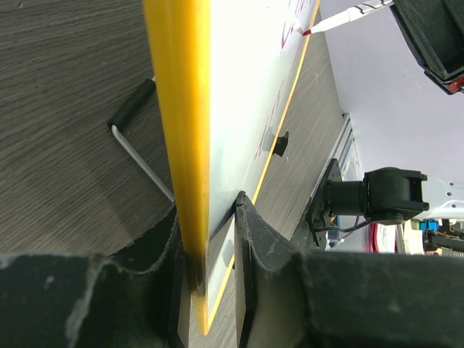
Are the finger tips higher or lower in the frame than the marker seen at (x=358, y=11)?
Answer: Lower
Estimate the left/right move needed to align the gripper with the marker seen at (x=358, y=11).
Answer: Right 11.0 cm
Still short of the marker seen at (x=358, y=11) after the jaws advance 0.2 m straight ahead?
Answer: No
